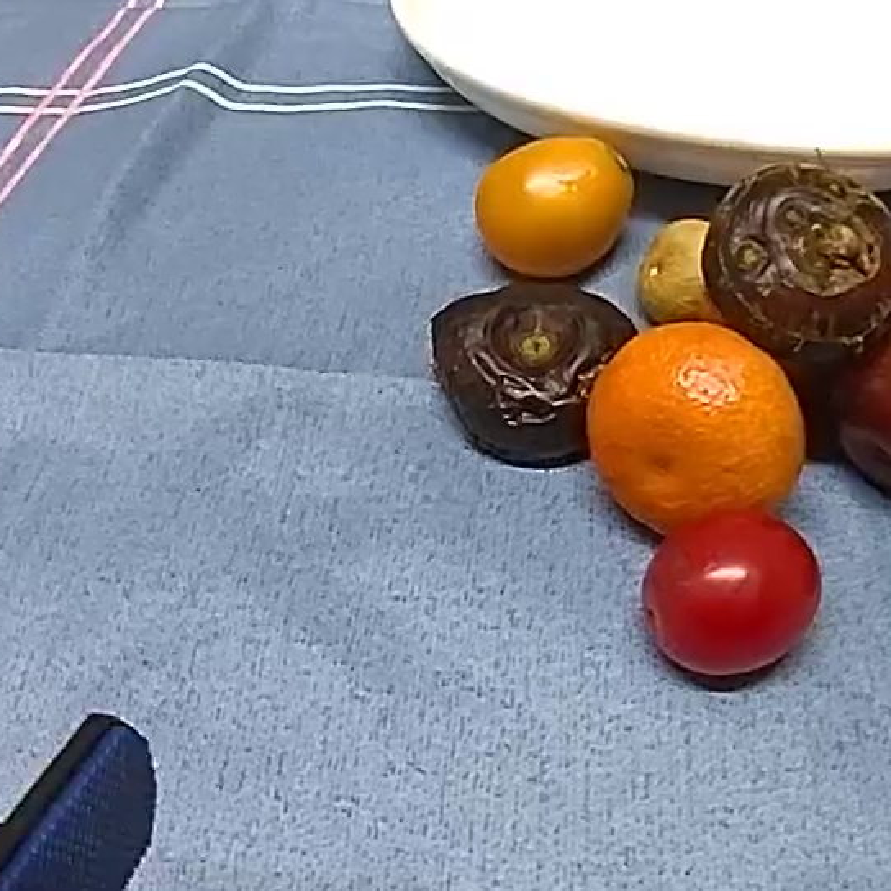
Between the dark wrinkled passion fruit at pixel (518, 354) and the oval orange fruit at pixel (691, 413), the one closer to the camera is the oval orange fruit.
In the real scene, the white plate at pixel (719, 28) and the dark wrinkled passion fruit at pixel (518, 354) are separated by 8.5 inches, point to point.
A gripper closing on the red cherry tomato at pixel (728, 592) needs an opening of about 1.3 inches.
